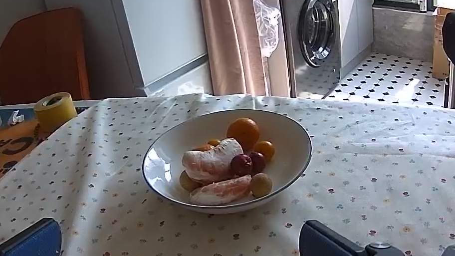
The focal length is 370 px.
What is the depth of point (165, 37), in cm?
125.1
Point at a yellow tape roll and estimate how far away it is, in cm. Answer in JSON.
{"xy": [55, 110], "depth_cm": 69.1}
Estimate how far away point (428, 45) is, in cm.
225.3
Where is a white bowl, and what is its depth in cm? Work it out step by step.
Position in the image: (163, 168)
Opposite edges: (143, 172), (311, 151)
Size in the image = √((311 − 143)² + (172 − 151)²) = 169 px
Physical size ≈ 20.3 cm
Distance from the camera = focal length × physical size / size in the image = 370 × 20.3 / 169 = 44.4 cm
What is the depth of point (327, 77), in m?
2.080
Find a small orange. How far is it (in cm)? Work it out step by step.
Position in the image: (243, 130)
Opposite edges: (232, 122), (256, 142)
Size in the image = √((256 − 232)² + (142 − 122)²) = 31 px
Physical size ≈ 4.0 cm
Distance from the camera = focal length × physical size / size in the image = 370 × 4.0 / 31 = 47.7 cm
